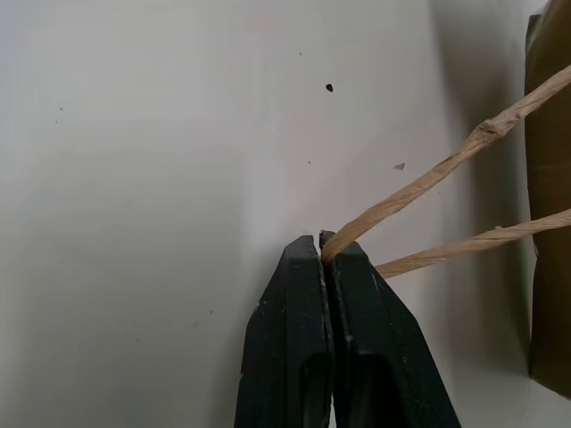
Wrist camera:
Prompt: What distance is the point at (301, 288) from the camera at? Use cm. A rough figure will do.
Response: 7 cm

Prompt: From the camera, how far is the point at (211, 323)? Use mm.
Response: 94 mm

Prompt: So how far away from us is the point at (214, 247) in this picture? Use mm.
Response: 98 mm

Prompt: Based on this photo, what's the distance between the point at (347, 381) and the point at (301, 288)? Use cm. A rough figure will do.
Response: 2 cm

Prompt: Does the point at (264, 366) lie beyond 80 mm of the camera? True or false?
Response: False

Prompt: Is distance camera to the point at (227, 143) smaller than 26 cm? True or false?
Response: True

